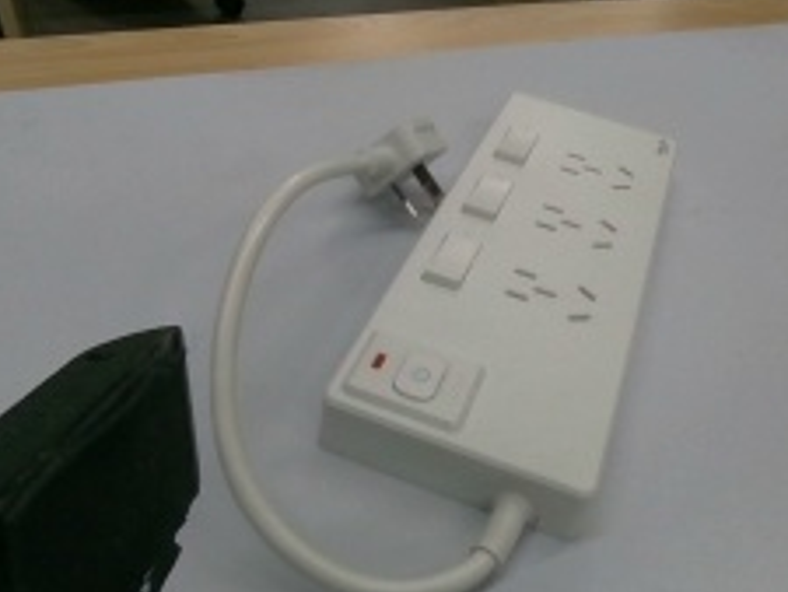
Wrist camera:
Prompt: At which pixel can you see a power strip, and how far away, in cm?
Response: (513, 288), 27.2 centimeters

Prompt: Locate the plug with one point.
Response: (404, 169)

